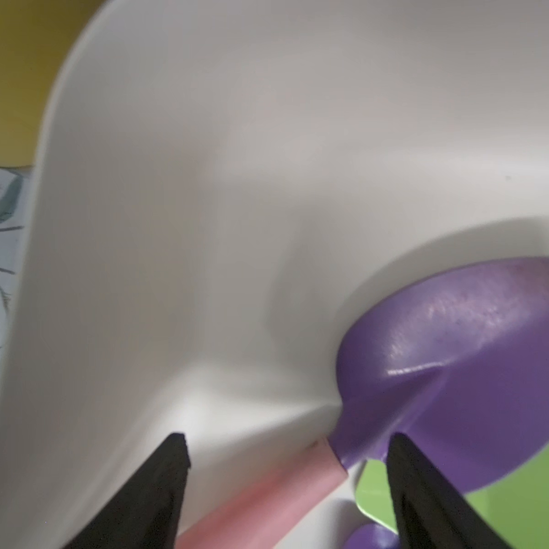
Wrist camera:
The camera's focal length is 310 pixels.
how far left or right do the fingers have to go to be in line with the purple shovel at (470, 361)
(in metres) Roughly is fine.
Probably 0.07 metres right.

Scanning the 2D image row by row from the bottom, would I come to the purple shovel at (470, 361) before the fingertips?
No.

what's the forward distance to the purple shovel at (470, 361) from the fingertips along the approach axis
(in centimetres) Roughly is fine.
Something like 3 centimetres.

